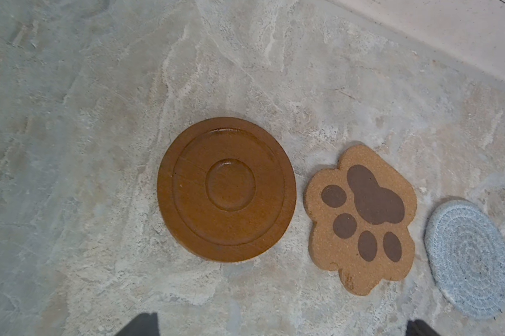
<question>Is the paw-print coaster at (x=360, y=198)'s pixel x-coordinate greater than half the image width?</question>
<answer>yes</answer>
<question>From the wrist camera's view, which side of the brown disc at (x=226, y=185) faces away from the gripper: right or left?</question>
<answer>left</answer>
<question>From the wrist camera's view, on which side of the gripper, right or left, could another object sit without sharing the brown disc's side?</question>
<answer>right</answer>
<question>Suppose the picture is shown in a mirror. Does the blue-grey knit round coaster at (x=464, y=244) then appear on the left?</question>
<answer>yes</answer>
